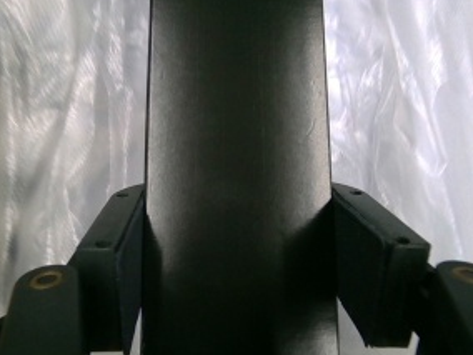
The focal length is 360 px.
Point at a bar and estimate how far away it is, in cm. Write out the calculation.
Pixel: (237, 110)
Edge pixels: (147, 185), (330, 185)
Apparent size = 330 - 147 = 183 px
Actual size: about 4.5 cm
Distance from the camera = focal length * actual size / apparent size = 360 * 4.5 / 183 = 8.9 cm
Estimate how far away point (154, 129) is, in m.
0.09
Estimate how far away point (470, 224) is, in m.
0.17
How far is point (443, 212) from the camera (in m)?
0.17
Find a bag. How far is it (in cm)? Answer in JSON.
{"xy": [437, 110], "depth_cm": 17.4}
